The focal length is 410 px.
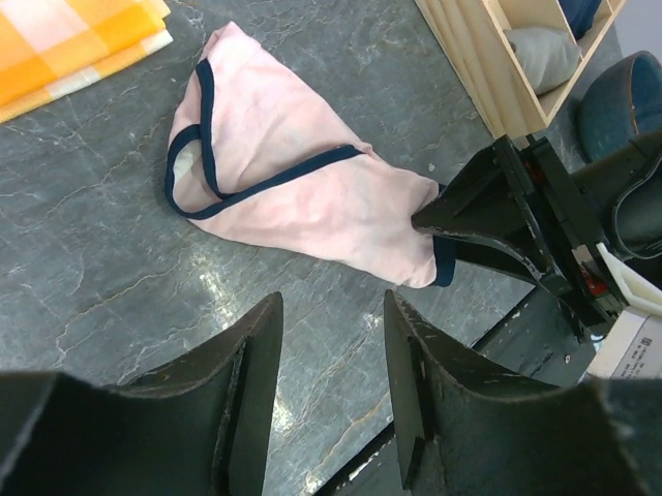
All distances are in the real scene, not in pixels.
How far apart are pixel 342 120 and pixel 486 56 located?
14.5 centimetres

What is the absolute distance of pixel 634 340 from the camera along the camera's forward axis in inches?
6.93

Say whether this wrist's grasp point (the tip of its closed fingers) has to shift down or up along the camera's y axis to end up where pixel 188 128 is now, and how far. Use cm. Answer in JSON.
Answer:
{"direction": "up", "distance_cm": 8.1}

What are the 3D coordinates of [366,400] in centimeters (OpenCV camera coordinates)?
(2.0, 10.1, 27.2)

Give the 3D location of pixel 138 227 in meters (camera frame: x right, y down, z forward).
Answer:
(-0.099, -0.011, 0.202)

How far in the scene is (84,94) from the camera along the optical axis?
0.19 m

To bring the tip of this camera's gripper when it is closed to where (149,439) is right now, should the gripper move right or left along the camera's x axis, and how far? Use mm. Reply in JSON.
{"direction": "left", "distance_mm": 22}

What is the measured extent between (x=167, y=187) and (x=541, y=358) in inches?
14.29

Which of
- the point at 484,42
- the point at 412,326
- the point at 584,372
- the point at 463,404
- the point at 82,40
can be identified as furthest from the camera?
the point at 584,372

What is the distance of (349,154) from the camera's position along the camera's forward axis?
0.810 ft

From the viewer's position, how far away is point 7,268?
0.17 metres

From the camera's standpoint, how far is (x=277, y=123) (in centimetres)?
23.8

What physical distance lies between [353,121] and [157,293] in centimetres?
17.2

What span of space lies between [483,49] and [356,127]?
13.6 cm

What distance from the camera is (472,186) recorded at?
0.26m

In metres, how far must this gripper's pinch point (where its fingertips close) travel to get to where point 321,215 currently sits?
0.10

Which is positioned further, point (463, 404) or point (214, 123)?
point (214, 123)

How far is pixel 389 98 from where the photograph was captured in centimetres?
30.7

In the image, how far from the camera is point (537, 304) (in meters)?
0.39

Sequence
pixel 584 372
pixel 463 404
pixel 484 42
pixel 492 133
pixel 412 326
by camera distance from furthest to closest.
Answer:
pixel 584 372
pixel 492 133
pixel 484 42
pixel 412 326
pixel 463 404

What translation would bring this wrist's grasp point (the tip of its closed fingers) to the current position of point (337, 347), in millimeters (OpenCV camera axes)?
(2, 45, 113)

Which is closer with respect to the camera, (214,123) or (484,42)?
(214,123)

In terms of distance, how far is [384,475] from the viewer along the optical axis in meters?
0.27

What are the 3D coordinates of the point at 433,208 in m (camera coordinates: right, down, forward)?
(0.066, -0.028, 0.276)

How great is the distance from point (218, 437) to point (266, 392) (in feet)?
0.14

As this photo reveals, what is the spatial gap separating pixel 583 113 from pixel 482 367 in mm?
486

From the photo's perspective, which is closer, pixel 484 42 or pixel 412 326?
pixel 412 326
